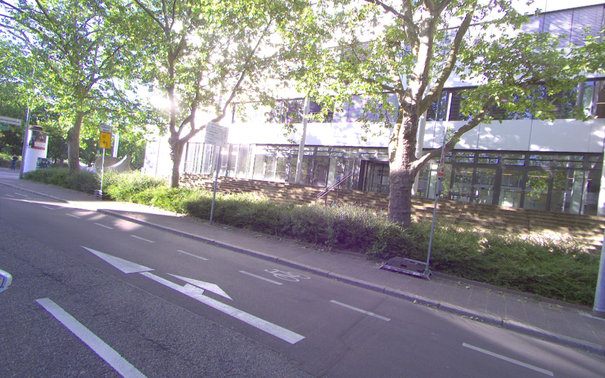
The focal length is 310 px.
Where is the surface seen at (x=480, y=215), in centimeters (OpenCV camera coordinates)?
(784, 76, 1384)

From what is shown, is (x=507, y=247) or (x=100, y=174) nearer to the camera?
(x=507, y=247)

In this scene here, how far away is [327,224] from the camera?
907 centimetres

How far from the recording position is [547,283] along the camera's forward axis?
649cm

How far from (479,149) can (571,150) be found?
419cm

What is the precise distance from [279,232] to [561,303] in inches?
280

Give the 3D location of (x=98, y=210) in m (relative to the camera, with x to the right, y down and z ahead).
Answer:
(-7.94, 0.49, 12.02)

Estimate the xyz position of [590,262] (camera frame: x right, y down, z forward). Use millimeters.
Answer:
(6427, 1405, 6970)

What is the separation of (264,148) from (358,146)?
31.7 ft

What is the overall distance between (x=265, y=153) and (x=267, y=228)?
17.6m

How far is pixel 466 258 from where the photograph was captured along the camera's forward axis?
7.24 m

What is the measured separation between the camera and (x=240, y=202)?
12.5 meters

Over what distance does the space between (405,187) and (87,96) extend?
63.7ft

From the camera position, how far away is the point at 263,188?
20.4 m

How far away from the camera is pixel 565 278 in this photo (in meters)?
6.48

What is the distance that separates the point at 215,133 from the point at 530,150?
16765 mm

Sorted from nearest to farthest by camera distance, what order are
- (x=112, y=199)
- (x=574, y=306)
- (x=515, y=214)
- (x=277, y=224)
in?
(x=574, y=306)
(x=277, y=224)
(x=515, y=214)
(x=112, y=199)

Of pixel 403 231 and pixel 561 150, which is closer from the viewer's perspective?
pixel 403 231

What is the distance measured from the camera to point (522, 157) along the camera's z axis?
2137 cm

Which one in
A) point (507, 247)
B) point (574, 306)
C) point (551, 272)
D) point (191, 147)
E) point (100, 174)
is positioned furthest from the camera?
point (191, 147)

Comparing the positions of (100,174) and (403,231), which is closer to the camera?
(403,231)

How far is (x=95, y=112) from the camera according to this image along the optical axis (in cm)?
2274

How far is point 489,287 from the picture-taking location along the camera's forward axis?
6828 mm
